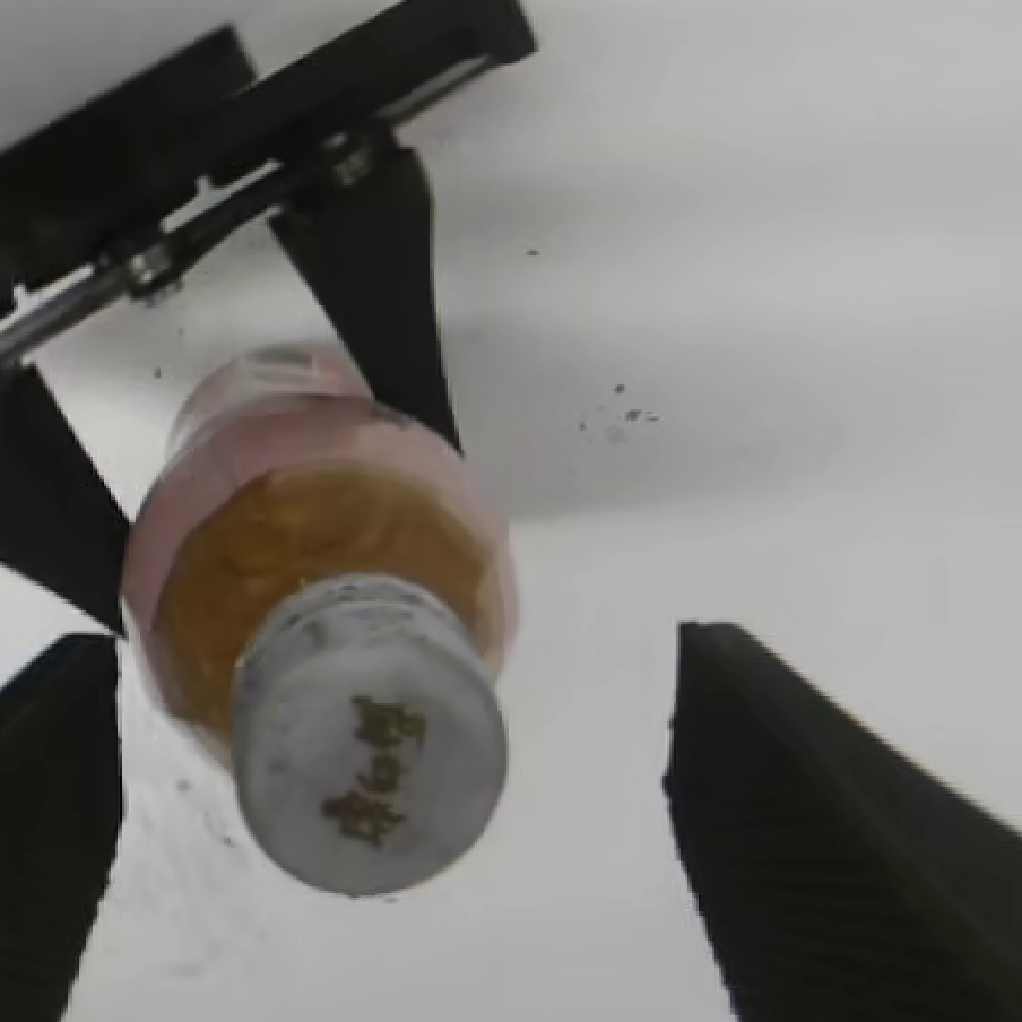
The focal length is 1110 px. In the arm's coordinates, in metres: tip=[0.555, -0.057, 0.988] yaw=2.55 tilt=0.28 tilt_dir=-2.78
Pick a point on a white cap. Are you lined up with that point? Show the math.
White cap: pixel (369, 751)
Where the gripper would land: (406, 712)
Gap right in the picture ~ -0.004 m
Gap up in the picture ~ -0.004 m
Picture right, in the arm's axes = (cos(yaw), sin(yaw)) = (cos(2.55), sin(2.55)) = (-0.830, 0.558)
Picture up, in the arm's axes = (-sin(yaw), cos(yaw)) = (-0.558, -0.830)
Move = gap right * picture right + gap up * picture up = -0.004 * (-0.830, 0.558) + (-0.004) * (-0.558, -0.830) = (0.006, 0.001) m
Goal = tip + move = (0.555, -0.057) + (0.006, 0.001) = (0.561, -0.056) m
Length of the move = sqrt(0.006**2 + 0.001**2) = 0.006 m
Lined up (within 0.02 m)? 0.006 < 0.02, so yes
